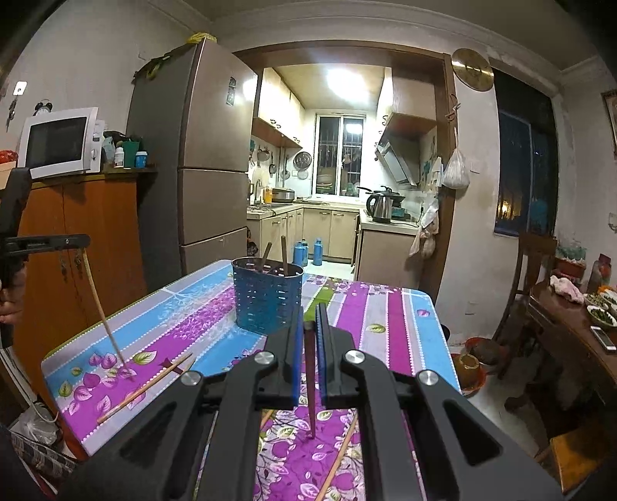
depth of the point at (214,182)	110.2 centimeters
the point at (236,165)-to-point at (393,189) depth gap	190.3 centimeters
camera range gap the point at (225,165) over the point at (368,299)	49.6 centimeters
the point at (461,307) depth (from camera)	143.7 centimeters
